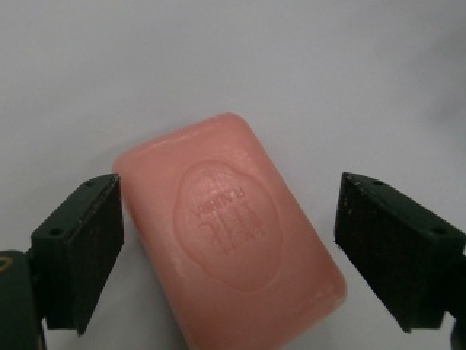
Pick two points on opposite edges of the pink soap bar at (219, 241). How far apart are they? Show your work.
Physical size ≈ 5.0 cm
Edges: (157, 272), (296, 203)
Apparent size = √((296 - 157)² + (272 - 203)²) = 155 px
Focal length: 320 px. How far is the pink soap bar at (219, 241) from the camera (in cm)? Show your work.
Distance from the camera = focal length · physical size / apparent size = 320 · 5.0 / 155 = 10.3 cm
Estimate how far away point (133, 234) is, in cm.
12.4
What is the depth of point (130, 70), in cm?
15.2
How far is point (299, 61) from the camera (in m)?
0.163
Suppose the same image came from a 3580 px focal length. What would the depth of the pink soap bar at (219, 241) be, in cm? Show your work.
Distance from the camera = focal length · physical size / apparent size = 3580 · 5.0 / 155 = 115.5 cm
